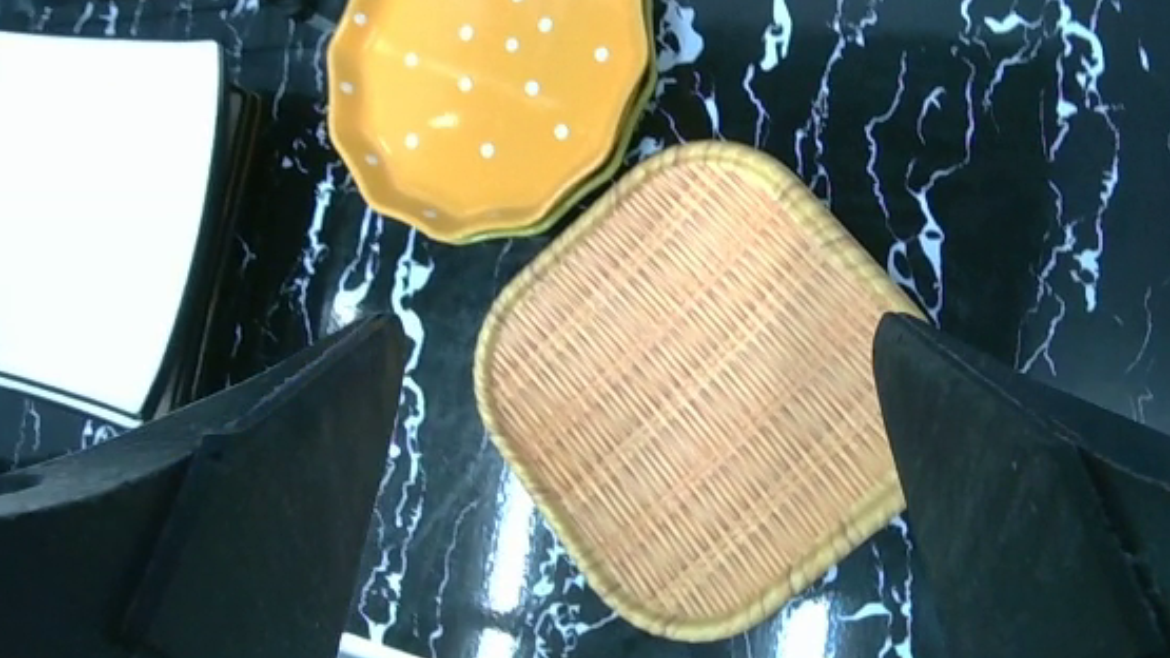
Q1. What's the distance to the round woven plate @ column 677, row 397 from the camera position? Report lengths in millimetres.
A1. 400mm

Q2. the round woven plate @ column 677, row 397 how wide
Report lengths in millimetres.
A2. 198mm

